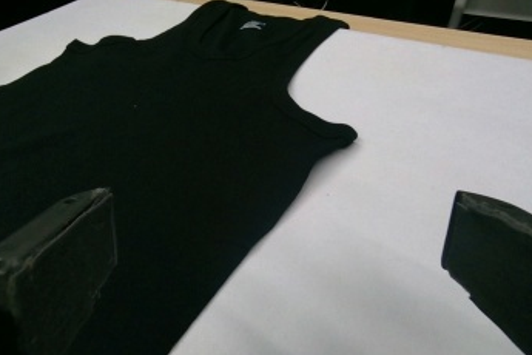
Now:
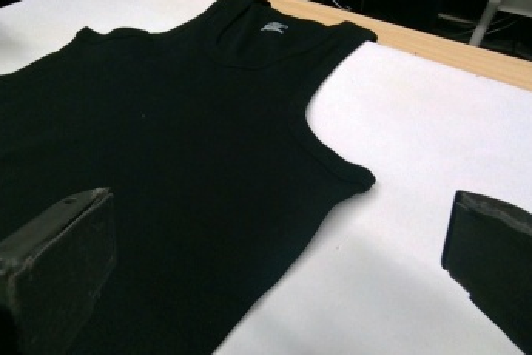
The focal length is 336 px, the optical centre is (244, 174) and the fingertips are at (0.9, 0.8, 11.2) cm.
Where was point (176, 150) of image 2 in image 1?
[168, 130]
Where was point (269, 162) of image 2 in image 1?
[256, 131]
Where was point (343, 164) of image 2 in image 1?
[326, 125]
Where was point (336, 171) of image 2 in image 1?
[319, 132]
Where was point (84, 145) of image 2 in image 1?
[80, 135]
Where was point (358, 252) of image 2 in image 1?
[346, 195]
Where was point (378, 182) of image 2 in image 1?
[360, 137]
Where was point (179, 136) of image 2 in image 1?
[170, 118]
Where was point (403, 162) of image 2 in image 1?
[382, 119]
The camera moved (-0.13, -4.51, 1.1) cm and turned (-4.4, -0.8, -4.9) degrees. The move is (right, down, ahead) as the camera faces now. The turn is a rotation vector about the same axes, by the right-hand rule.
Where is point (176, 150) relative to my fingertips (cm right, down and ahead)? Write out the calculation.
In image 1: (168, 130)
Lens distortion: small
Corrected for the turn = (168, 130) rotated by (4.4, 0.8, 4.9) degrees = (177, 97)
Disparity in y = 97 - 150 = -53 px
Pixels from centre = 97 - 174 = -77 px
Depth = (focal length * move down - pixels from centre * move ahead) / disparity = (336 * (-4.51) - (-77) * 1.1) / (-53) = (-1515.36 - (-84.7)) / (-53) = -1430.66 / (-53) = 27.0 cm
Right of the camera = (x - centre x) * depth / focal length = (176 - 244) * 27.0 / 336 = -5.5 cm
Down from the camera = (y - centre y) * depth / focal length = (150 - 174) * 27.0 / 336 = -1.9 cm
Offset = (right, down, depth) - fingertips = (-5.5, -1.9, 27.0) - (0.9, 0.8, 11.2) = (-6.4, -2.7, 15.8) cm
Is that point where the fingertips would close? no
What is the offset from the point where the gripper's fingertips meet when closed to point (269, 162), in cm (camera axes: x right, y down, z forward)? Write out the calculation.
In image 1: (256, 131)
Lens distortion: small
Corrected for the turn = (256, 131) rotated by (4.4, 0.8, 4.9) degrees = (266, 106)
Disparity in y = 106 - 162 = -56 px
Pixels from centre = 106 - 174 = -68 px
Depth = (focal length * move down - pixels from centre * move ahead) / disparity = (336 * (-4.51) - (-68) * 1.1) / (-56) = (-1515.36 - (-74.8)) / (-56) = -1440.56 / (-56) = 25.7 cm
Right of the camera = (x - centre x) * depth / focal length = (269 - 244) * 25.7 / 336 = 1.9 cm
Down from the camera = (y - centre y) * depth / focal length = (162 - 174) * 25.7 / 336 = -0.9 cm
Offset = (right, down, depth) - fingertips = (1.9, -0.9, 25.7) - (0.9, 0.8, 11.2) = (1.0, -1.7, 14.5) cm
Is that point where the fingertips would close? no
